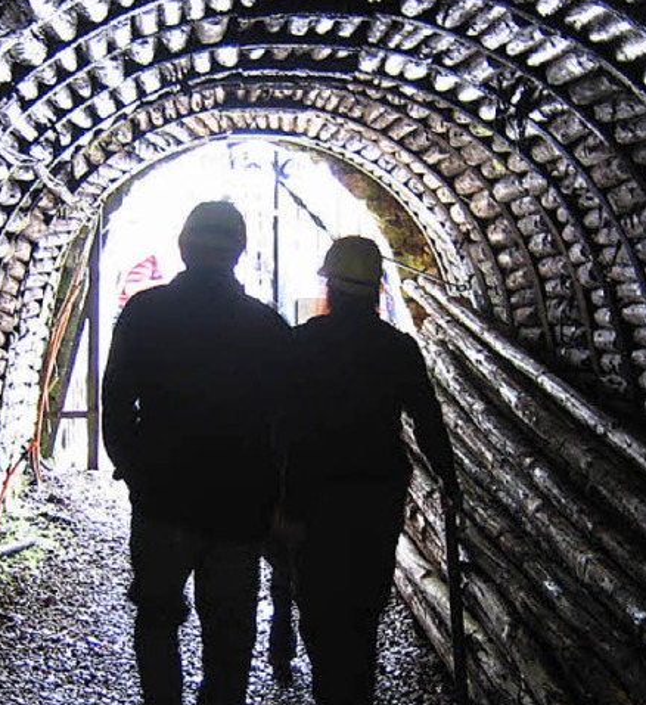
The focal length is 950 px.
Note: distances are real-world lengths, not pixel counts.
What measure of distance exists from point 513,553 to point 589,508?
551mm

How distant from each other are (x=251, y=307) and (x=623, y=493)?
9.02ft

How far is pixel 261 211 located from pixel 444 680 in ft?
32.3

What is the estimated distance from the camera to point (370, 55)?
6.32 m

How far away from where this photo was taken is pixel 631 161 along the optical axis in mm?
5413

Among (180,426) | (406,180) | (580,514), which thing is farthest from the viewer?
(406,180)

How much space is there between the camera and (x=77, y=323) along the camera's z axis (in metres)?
11.3

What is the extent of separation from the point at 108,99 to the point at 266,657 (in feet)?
12.4

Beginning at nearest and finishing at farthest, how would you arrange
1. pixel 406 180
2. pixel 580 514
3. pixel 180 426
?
pixel 180 426
pixel 580 514
pixel 406 180

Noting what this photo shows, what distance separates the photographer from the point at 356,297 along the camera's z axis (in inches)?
164

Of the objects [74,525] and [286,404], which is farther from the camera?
[74,525]

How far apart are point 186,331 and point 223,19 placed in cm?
245

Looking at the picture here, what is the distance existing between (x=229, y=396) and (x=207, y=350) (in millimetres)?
202

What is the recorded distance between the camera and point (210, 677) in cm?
384

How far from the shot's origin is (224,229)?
3819 millimetres

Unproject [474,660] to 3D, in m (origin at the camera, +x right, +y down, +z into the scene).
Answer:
(0.83, 1.68, 5.20)

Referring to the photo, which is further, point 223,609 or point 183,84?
point 183,84

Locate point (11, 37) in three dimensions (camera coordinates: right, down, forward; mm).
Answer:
(-1320, -1332, 4009)

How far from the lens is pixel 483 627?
5.44 metres

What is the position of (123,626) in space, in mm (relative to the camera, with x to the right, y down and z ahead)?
(-1382, 1893, 6470)

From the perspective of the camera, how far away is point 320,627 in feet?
13.8

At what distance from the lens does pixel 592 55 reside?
15.5 feet

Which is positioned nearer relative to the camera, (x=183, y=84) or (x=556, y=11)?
(x=556, y=11)
